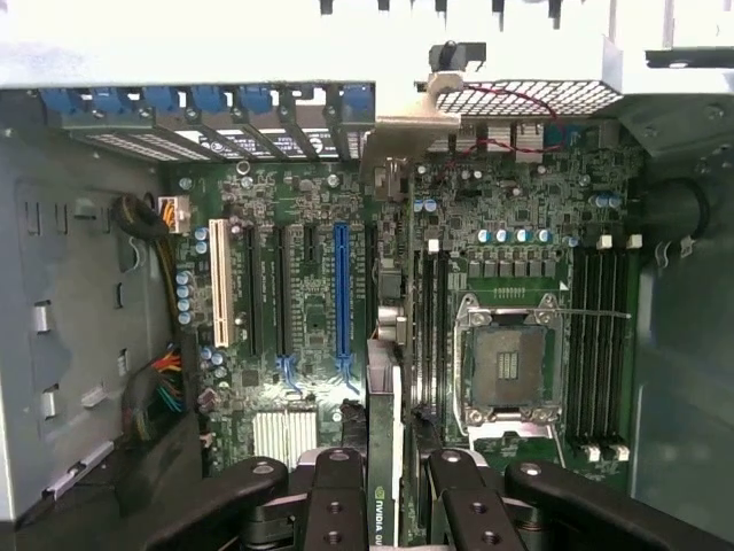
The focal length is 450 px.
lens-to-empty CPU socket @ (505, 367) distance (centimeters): 32
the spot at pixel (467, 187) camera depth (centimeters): 31
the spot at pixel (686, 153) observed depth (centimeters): 26
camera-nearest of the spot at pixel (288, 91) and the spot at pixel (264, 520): spot at pixel (264, 520)
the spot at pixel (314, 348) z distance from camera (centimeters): 32
